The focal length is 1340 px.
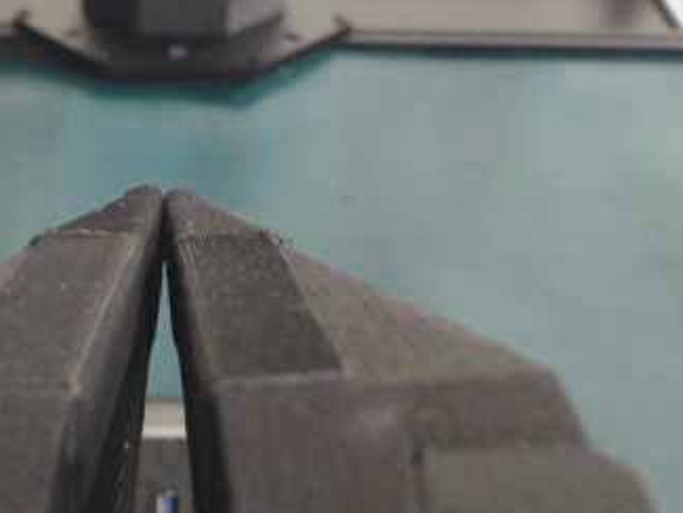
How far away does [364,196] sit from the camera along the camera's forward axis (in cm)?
66.5

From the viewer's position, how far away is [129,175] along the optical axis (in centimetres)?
66.6

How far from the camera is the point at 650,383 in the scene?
568mm

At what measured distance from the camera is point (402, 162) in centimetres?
69.3

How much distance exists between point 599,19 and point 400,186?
0.238 meters

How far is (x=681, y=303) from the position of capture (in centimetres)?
61.2

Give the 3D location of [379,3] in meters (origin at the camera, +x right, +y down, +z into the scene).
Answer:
(0.024, -0.160, 0.844)

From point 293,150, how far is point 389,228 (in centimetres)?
8.1

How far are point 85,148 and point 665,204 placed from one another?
29.3 centimetres

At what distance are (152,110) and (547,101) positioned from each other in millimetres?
219

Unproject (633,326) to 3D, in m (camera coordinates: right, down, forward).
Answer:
(0.125, 0.030, 0.597)

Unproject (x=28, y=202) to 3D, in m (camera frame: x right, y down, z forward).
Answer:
(-0.152, -0.026, 0.641)

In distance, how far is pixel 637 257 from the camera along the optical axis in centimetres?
63.9

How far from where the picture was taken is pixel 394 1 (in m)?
0.848

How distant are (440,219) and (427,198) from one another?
2.0 centimetres

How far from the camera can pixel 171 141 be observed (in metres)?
0.694

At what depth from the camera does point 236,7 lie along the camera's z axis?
2.520 ft

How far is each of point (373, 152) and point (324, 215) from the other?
6.5 cm
